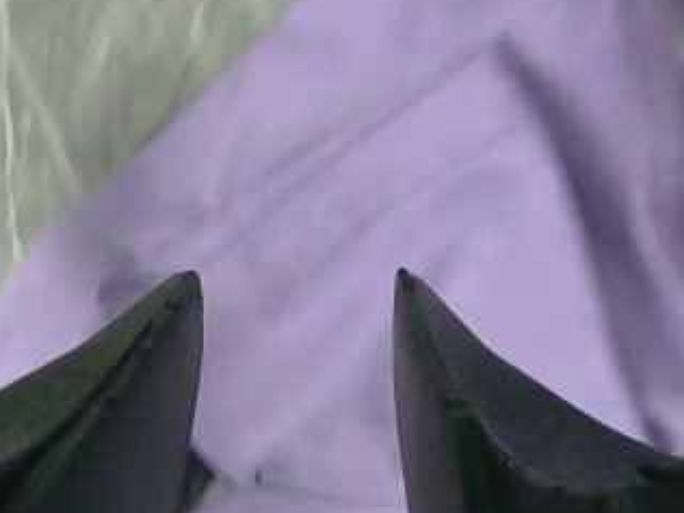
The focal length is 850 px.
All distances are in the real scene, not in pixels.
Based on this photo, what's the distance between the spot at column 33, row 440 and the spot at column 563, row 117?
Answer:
0.154 metres
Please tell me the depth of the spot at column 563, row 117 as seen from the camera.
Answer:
0.200 metres
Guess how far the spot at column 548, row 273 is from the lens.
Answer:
0.210 metres
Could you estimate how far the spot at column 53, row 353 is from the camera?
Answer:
0.385 metres
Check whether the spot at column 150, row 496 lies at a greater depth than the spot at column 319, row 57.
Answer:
Nope
